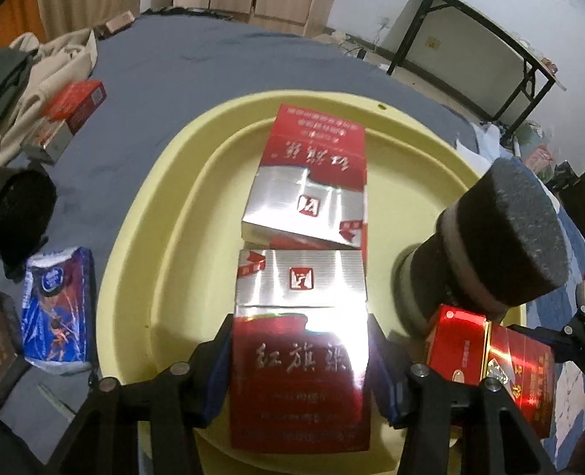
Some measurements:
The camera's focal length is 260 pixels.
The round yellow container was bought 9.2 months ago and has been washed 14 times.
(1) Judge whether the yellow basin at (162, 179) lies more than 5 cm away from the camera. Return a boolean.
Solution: True
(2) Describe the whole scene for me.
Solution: A round, pale yellow container holds red-and-silver boxes with Chinese lettering, along with black cylindrical objects and another red box. Dark gripper fingers reach in from the bottom of the view. The container rests on a dark grey surface with a small blue-and-red packet and other items around it.
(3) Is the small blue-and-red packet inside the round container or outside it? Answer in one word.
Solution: Outside
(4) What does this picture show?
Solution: It shows a gripper reaching into a round yellow container that holds red-and-silver boxes and black cylindrical objects.
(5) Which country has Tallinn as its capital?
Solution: Estonia
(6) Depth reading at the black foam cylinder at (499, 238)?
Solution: Around 7.8 cm.
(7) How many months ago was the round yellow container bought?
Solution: It was bought 9.2 months ago.
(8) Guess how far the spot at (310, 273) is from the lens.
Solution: Roughly 10.2 cm.
